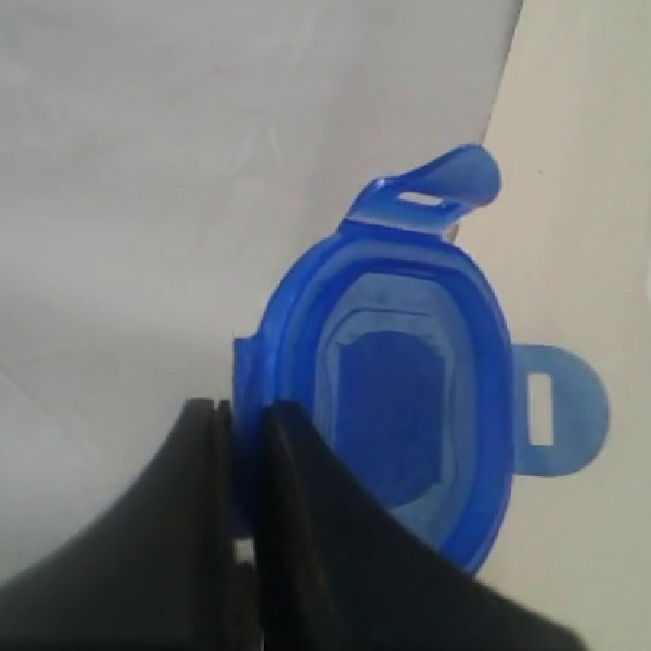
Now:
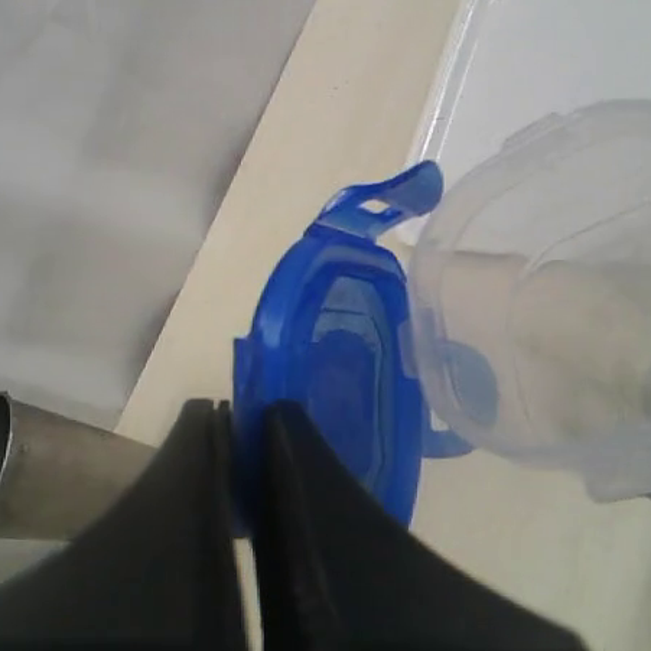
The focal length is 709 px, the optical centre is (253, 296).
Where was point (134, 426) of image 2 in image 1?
hidden
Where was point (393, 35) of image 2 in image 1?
[595, 111]
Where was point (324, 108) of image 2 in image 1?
[529, 202]
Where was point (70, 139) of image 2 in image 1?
[271, 284]
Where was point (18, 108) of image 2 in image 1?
[220, 265]
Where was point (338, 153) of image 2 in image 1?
[558, 245]
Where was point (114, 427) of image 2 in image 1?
hidden
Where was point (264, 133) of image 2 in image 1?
[465, 240]
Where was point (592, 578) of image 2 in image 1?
out of view
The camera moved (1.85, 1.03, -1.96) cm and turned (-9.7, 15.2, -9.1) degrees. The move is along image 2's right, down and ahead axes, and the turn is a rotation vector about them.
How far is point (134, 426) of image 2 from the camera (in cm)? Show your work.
Match in image 1: hidden, so can't triangulate
Depth ≈ 60.1 cm
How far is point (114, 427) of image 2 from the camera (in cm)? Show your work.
Match in image 1: hidden, so can't triangulate
Depth ≈ 62.0 cm
